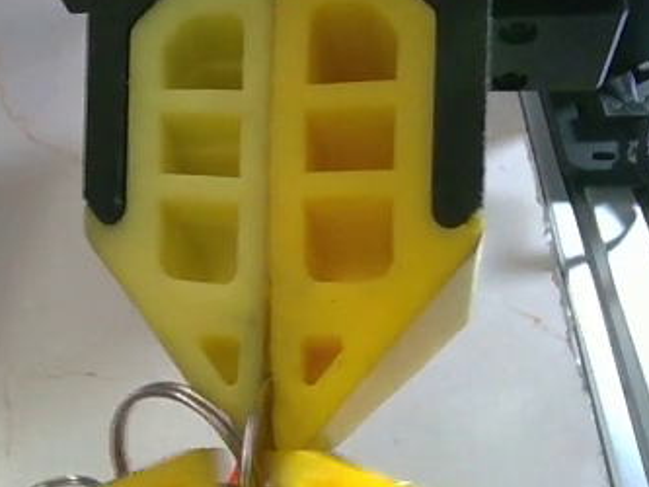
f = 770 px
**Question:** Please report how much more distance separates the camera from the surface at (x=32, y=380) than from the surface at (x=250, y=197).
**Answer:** 8.3 inches.

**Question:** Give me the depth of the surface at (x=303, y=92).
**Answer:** 3.7 inches.

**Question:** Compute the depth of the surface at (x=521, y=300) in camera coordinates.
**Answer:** 13.0 inches.

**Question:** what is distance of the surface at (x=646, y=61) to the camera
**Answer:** 16.0 inches.

